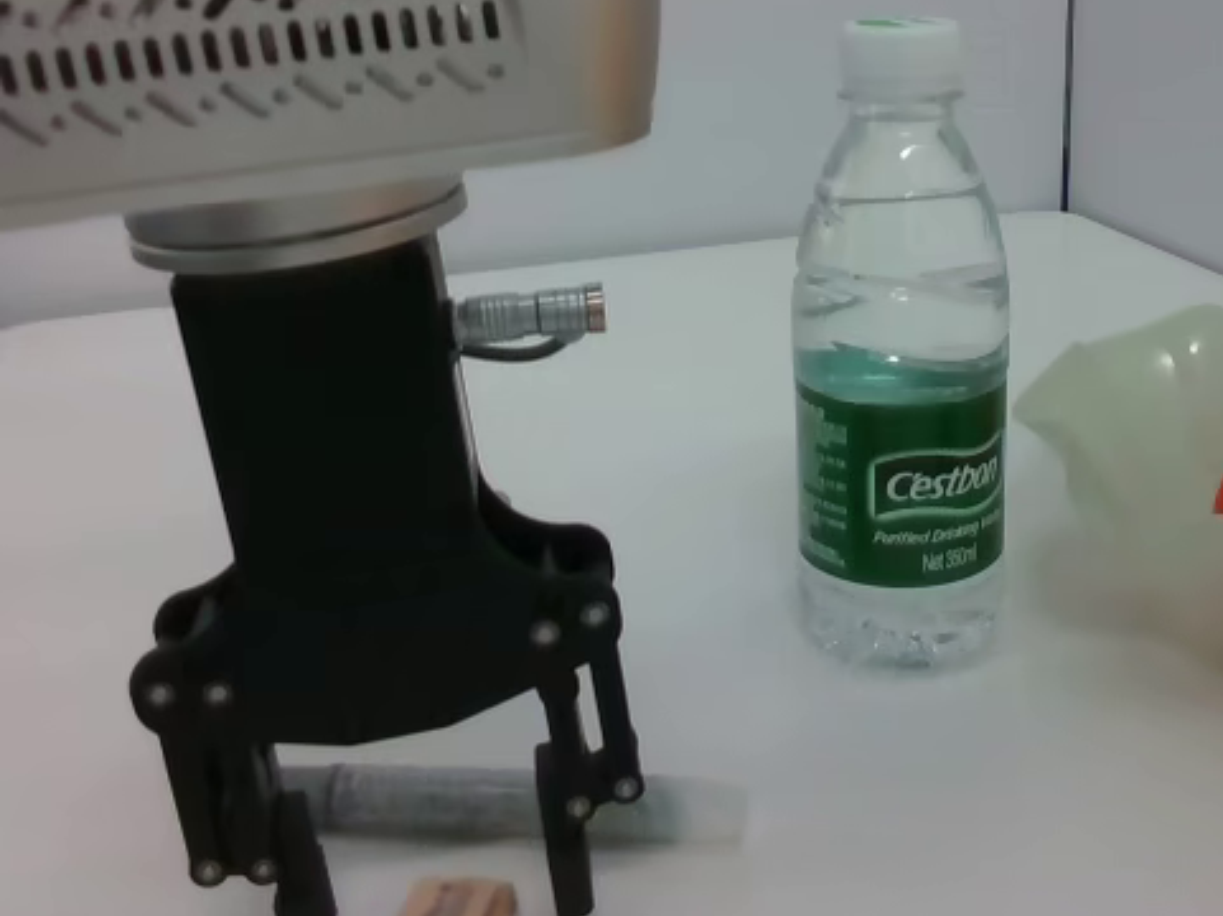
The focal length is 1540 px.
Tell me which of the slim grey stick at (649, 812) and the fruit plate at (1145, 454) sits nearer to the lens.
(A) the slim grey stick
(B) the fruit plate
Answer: A
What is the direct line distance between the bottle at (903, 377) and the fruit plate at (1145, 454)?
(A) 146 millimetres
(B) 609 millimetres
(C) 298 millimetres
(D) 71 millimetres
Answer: A
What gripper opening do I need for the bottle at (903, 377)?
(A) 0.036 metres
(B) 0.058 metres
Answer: B
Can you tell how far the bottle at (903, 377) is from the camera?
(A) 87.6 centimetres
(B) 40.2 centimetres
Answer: B
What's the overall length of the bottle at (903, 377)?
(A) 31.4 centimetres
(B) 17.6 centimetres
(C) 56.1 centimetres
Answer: B
